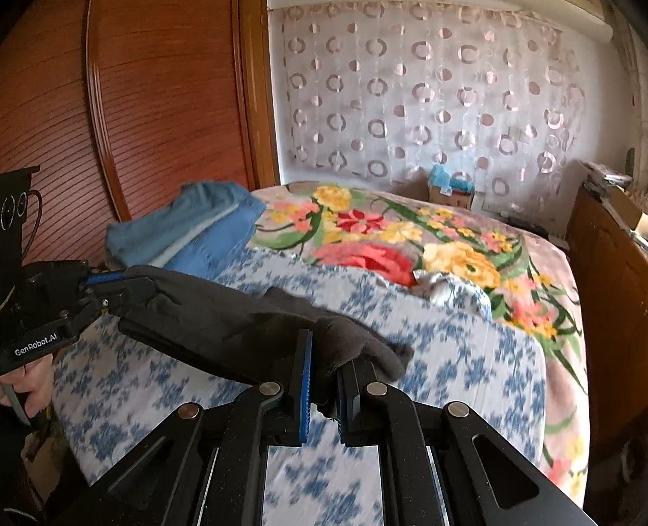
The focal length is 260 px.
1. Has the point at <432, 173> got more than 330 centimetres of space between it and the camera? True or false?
false
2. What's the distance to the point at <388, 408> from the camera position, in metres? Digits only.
0.068
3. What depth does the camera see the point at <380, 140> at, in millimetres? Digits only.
1768
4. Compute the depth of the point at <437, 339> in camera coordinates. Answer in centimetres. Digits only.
30.3
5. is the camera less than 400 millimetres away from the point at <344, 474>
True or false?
true
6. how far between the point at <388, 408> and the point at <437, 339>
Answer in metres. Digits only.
0.270
